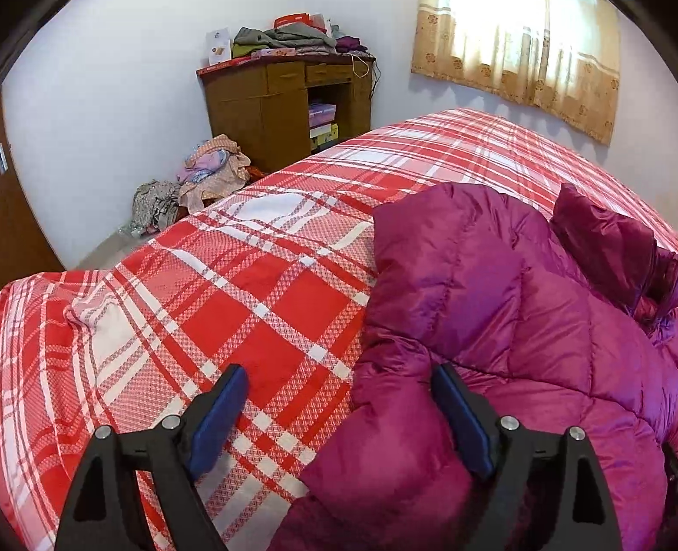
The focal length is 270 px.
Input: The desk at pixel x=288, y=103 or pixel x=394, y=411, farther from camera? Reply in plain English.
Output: The farther one is the desk at pixel x=288, y=103.
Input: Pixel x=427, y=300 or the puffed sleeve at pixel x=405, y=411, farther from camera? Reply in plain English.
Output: The farther one is pixel x=427, y=300.
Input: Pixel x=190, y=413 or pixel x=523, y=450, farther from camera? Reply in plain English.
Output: The farther one is pixel x=190, y=413.
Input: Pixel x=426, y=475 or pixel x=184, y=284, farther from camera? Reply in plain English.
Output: The farther one is pixel x=184, y=284.
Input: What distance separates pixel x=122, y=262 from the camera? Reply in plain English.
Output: About 0.169 m.
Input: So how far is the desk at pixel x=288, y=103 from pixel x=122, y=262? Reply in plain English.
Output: Looks like 1.320 m.
